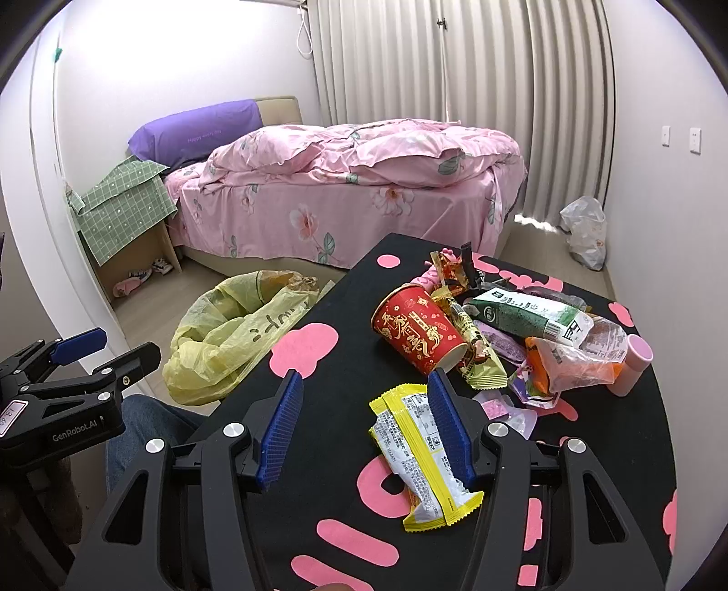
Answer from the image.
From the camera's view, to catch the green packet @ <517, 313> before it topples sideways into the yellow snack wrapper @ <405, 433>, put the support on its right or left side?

left

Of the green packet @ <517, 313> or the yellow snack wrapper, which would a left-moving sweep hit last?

the yellow snack wrapper

